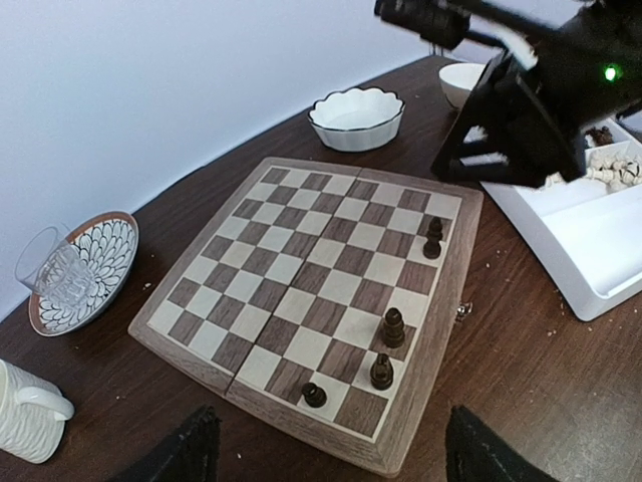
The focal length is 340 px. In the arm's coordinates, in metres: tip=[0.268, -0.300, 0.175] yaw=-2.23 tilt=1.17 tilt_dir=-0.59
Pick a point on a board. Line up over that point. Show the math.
Board: pixel (273, 303)
Where the gripper would land: (367, 468)
Error right in the picture ≈ -0.075 m
Error up in the picture ≈ 0.138 m
Picture right, in the arm's axes = (cos(yaw), sin(yaw)) = (cos(-2.23), sin(-2.23)) = (-0.612, -0.790)
Picture up, in the arm's axes = (-sin(yaw), cos(yaw)) = (0.790, -0.612)
Move = error right × picture right + error up × picture up = -0.075 × (-0.612, -0.790) + 0.138 × (0.790, -0.612) = (0.155, -0.025) m
Goal = tip + move = (0.268, -0.300) + (0.155, -0.025) = (0.423, -0.325) m
Length of the move = √(0.155² + (-0.025)²) = 0.157 m
Lined up before moving (within 0.02 m)? 0.157 ≥ 0.02, so no
